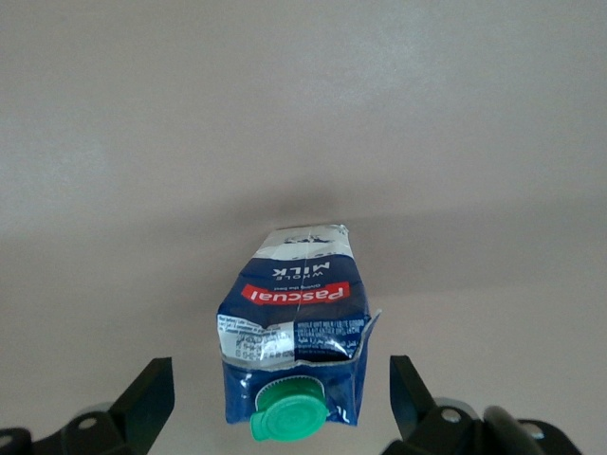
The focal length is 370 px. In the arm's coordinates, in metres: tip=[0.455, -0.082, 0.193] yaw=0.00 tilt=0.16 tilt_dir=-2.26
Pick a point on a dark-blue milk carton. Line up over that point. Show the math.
Dark-blue milk carton: pixel (296, 324)
Going straight down, the gripper lands at: (281, 362)
Offset right in the image ≈ 0.007 m
Offset up in the image ≈ 0.018 m
Image right, in the arm's axes = (cos(yaw), sin(yaw)) = (cos(0.00), sin(0.00)) = (1.000, 0.000)
Image up, in the arm's axes = (-sin(yaw), cos(yaw)) = (0.000, 1.000)
Move = offset right · image right + offset up · image up = 0.007 · (1.000, 0.000) + 0.018 · (0.000, 1.000) = (0.007, 0.018) m
Goal = tip + move = (0.455, -0.082) + (0.007, 0.018) = (0.462, -0.064) m
Distance to move = √(0.007² + 0.018²) = 0.019 m
Lined up to begin with (within 0.02 m)? 0.019 < 0.02, so yes
